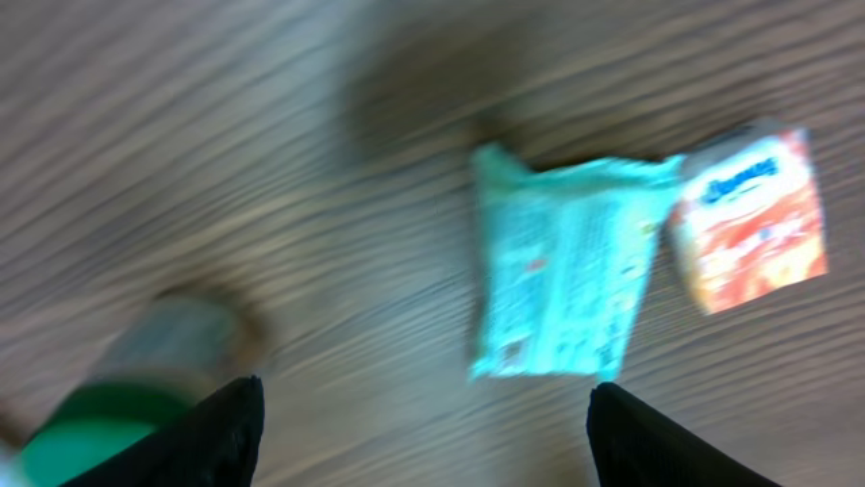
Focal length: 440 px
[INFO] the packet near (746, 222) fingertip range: 15.7 cm.
